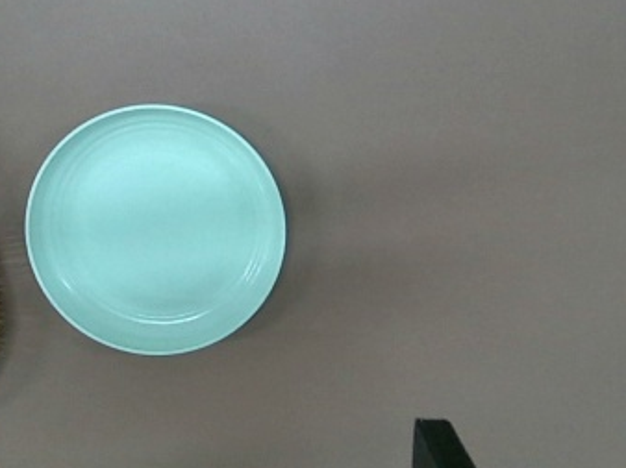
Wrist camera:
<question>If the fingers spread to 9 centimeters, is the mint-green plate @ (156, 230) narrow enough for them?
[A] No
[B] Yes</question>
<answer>[A]</answer>
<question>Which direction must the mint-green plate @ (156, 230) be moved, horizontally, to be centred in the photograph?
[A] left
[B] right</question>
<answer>[B]</answer>
